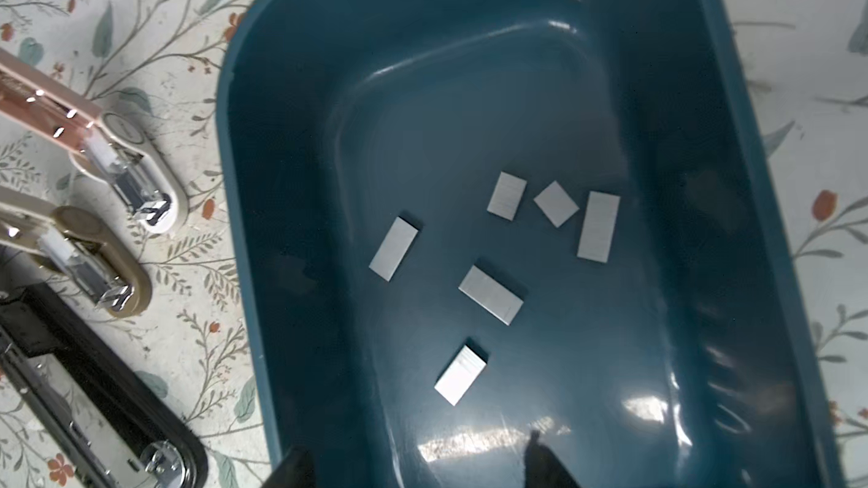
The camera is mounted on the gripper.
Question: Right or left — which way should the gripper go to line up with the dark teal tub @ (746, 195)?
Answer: Right.

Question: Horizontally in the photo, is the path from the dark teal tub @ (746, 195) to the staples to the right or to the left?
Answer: Left.

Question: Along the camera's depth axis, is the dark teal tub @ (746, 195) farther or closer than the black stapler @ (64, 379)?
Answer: Closer.

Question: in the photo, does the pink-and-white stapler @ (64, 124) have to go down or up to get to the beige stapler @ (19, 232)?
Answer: Down.

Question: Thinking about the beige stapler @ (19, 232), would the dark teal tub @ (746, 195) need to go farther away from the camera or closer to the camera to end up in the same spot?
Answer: Farther.

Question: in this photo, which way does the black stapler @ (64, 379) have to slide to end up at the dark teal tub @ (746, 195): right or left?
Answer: Right.

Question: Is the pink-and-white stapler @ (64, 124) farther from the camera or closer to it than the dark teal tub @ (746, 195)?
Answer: Farther.

